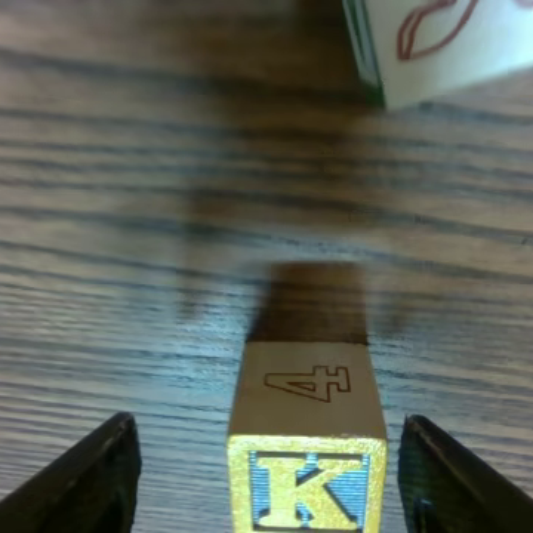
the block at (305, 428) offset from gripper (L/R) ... 0.7 cm to the right
